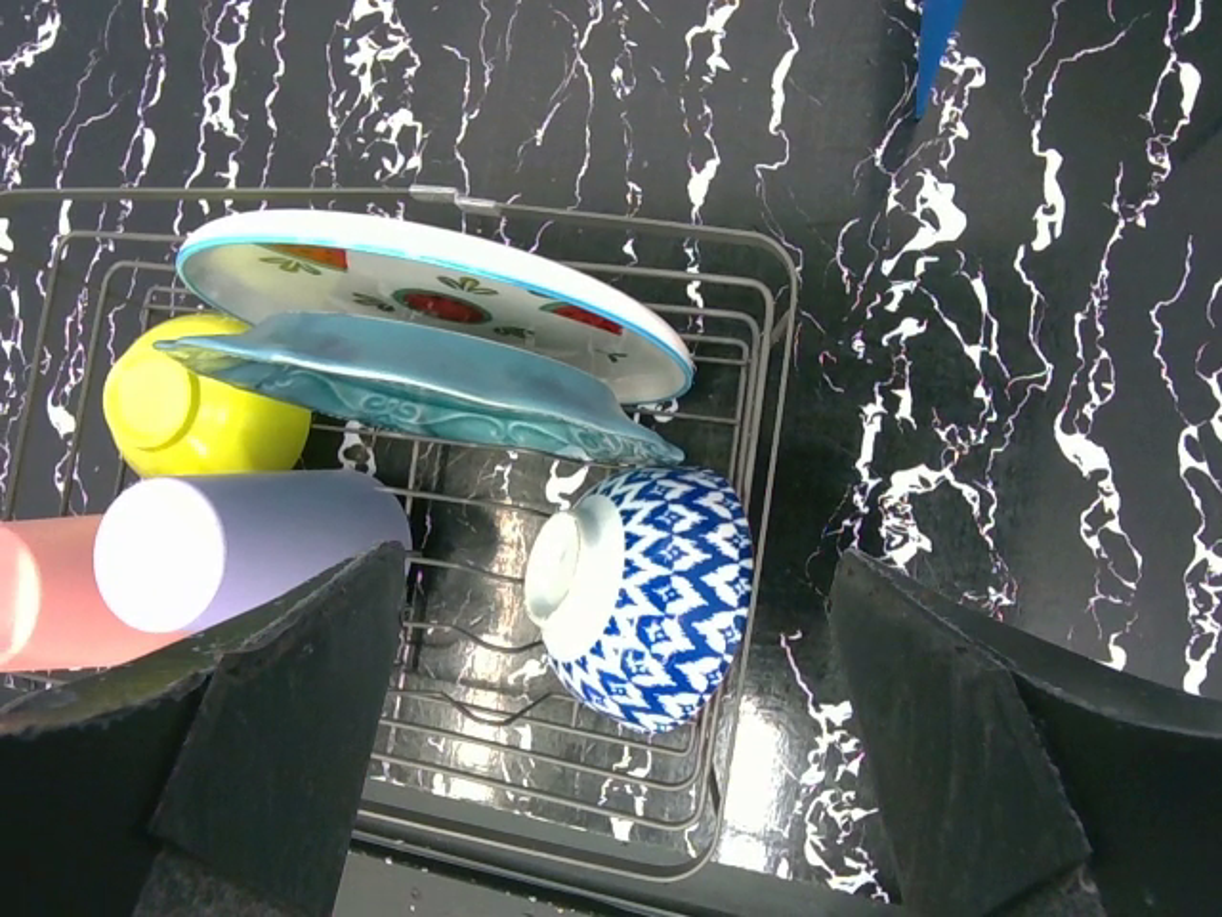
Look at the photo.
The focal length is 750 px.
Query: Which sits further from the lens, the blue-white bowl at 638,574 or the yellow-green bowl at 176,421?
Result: the yellow-green bowl
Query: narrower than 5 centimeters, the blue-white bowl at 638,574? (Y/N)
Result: N
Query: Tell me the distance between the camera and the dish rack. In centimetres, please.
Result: ~41.0 centimeters
